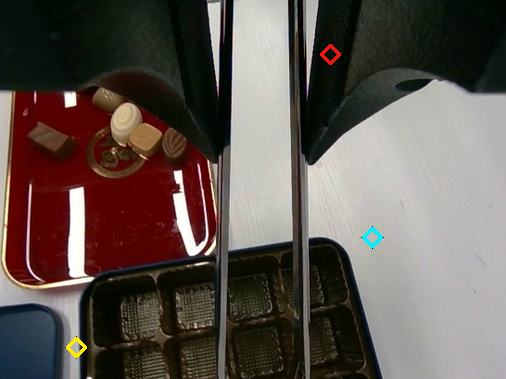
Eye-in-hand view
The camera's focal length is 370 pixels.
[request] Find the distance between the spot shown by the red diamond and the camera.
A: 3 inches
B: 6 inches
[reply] A
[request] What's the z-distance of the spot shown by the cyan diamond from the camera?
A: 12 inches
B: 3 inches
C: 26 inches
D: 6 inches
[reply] A
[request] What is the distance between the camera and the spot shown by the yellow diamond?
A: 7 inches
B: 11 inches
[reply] B
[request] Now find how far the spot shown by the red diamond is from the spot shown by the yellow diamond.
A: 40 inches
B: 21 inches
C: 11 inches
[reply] C
